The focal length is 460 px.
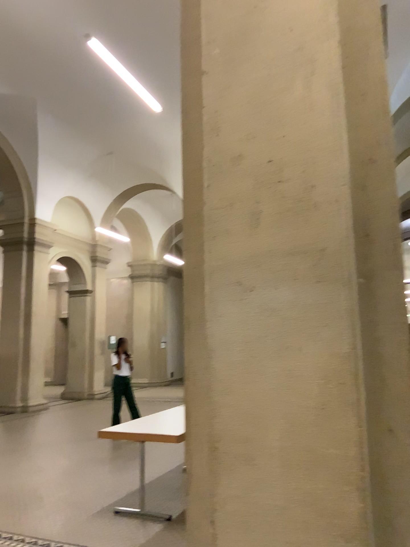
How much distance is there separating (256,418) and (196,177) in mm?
1030

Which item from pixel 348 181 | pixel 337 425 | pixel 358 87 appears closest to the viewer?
pixel 337 425

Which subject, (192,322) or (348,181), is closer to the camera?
(348,181)

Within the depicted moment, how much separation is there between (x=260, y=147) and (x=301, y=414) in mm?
1013

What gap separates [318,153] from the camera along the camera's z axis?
1.70 meters

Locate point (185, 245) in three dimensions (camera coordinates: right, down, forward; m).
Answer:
(-0.09, -0.12, 2.07)

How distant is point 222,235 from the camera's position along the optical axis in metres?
1.79

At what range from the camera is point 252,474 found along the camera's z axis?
162 cm

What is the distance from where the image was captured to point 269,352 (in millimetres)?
1666

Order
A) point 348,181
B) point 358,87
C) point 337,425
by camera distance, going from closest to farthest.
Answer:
point 337,425, point 348,181, point 358,87

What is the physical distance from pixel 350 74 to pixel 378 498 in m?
1.64

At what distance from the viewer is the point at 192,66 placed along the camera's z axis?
2146mm

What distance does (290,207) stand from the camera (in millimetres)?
1714

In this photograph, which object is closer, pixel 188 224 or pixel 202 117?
pixel 202 117

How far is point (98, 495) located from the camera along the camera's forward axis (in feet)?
14.5

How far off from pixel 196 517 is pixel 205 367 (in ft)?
1.83

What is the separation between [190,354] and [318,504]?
29.7 inches

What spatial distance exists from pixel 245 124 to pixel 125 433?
3.07 meters

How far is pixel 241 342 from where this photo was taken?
1.71m

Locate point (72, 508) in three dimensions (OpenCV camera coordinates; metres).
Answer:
(-1.21, 2.15, 4.14)

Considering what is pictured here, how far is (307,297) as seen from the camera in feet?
5.39

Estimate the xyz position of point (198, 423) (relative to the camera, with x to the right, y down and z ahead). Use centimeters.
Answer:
(-3, 60, 182)

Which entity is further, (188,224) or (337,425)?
(188,224)
